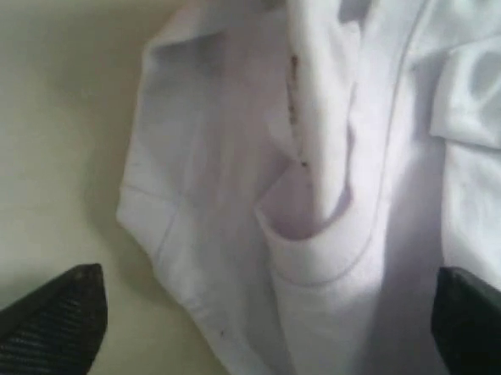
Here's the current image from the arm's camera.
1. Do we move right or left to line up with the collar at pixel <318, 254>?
right
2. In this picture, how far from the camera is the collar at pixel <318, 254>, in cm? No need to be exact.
11 centimetres
